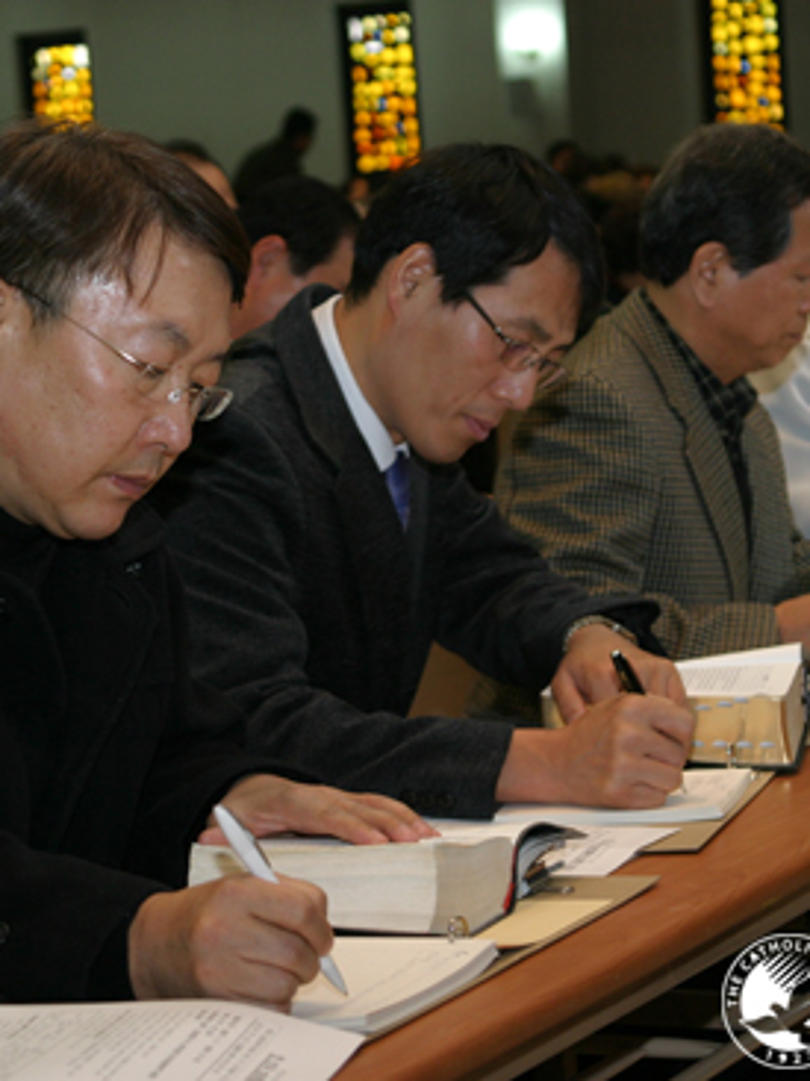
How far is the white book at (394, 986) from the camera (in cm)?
139.0
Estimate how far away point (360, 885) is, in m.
1.540
